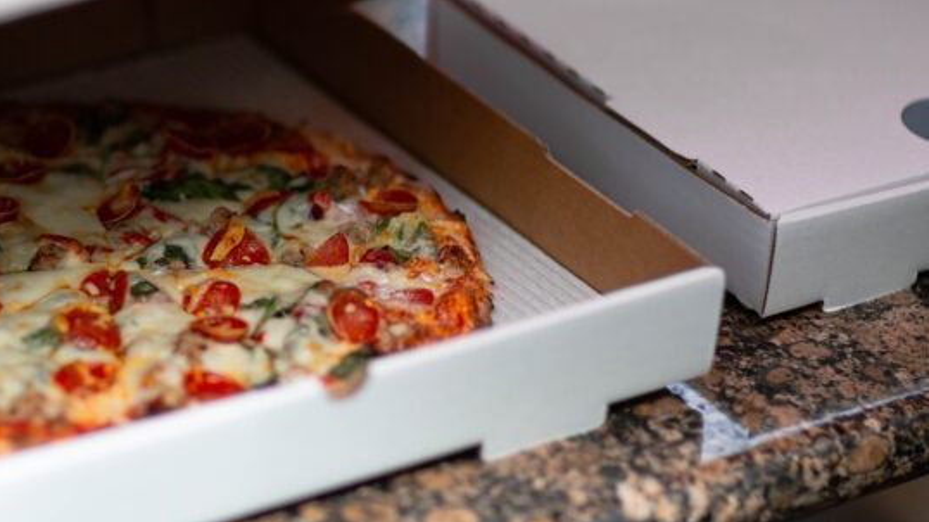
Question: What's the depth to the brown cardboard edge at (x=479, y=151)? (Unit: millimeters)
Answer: 1126

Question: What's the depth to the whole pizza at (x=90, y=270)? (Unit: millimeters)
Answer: 1086

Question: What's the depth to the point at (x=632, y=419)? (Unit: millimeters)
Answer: 1013

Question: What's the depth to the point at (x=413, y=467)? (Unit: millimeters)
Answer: 986

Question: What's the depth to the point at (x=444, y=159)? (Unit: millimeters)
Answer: 1156

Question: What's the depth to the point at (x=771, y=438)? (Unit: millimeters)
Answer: 1005

